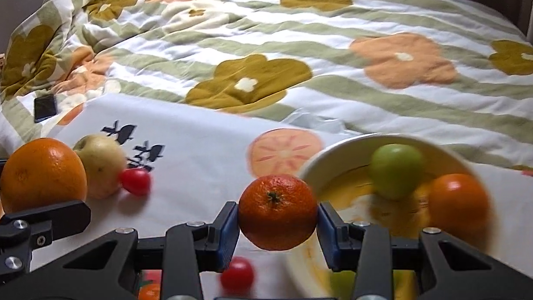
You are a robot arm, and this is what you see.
Q1. With x set to the apple at (101, 165)'s center column, would img[:, :x] contain the mandarin at (277, 218)'s center?
A1. No.

Q2. Would nudging the apple at (101, 165) rightward in the camera's view give it more room from the mandarin at (277, 218)?
A2. No.

